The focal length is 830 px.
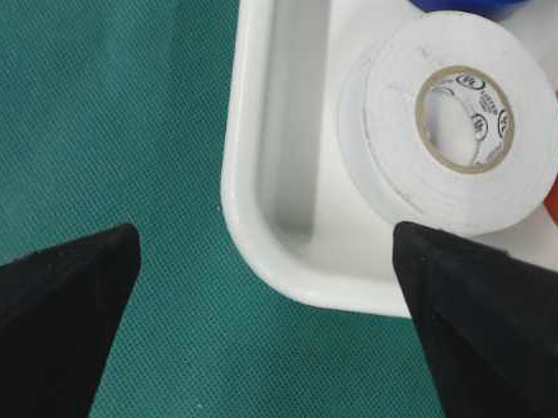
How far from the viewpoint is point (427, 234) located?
139 mm

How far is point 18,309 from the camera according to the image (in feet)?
0.336

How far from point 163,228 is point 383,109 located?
0.258ft

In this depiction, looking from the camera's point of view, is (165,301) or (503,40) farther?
(503,40)

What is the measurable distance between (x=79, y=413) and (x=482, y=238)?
0.189 m

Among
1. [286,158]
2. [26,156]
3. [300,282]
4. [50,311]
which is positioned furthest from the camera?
[286,158]

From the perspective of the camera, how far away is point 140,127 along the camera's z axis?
0.258 metres

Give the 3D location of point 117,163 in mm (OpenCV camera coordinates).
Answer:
(-49, -14, 253)

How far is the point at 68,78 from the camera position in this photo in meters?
0.254

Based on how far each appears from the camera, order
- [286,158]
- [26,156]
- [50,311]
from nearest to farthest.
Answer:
[50,311], [26,156], [286,158]

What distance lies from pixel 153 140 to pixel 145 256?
0.037 meters

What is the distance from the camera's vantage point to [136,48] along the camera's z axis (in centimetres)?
26.3

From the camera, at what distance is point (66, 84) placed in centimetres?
25.3

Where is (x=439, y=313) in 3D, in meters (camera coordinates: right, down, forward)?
(0.026, 0.017, 0.132)

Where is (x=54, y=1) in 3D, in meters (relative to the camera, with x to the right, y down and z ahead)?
(-0.070, -0.065, 0.257)

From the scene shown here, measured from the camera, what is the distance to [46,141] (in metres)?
0.248

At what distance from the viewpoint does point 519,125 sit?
277mm

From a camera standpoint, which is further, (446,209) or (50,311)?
(446,209)

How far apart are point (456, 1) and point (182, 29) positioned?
0.094 metres

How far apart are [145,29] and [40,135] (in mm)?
49

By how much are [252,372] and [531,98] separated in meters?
0.132

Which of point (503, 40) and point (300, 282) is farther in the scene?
point (503, 40)

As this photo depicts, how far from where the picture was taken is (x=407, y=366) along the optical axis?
269 mm
